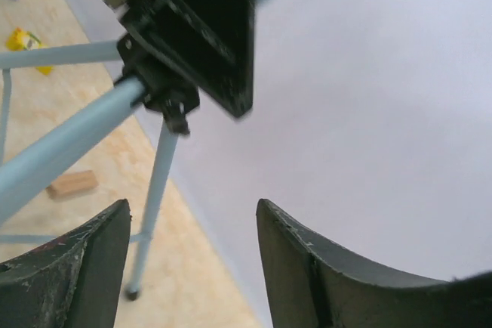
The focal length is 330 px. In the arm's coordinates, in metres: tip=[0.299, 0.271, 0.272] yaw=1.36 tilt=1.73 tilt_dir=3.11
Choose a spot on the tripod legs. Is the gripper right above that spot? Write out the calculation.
Tripod legs: pixel (158, 187)
Going straight down, the gripper lands: below the picture
Gap right in the picture ~ 0.030 m
Gap up in the picture ~ 0.093 m
Picture right, in the arm's axes = (cos(yaw), sin(yaw)) = (cos(1.36), sin(1.36)) = (0.209, 0.978)
Picture up, in the arm's axes = (-sin(yaw), cos(yaw)) = (-0.978, 0.209)
Move = gap right * picture right + gap up * picture up = 0.030 * (0.209, 0.978) + 0.093 * (-0.978, 0.209) = (-0.085, 0.049) m
Target = tip + move = (0.299, 0.271) + (-0.085, 0.049) = (0.214, 0.320) m
Length of the move = sqrt((-0.085)**2 + 0.049**2) = 0.098 m
Lined up (within 0.02 m)? 0.098 >= 0.02, so no
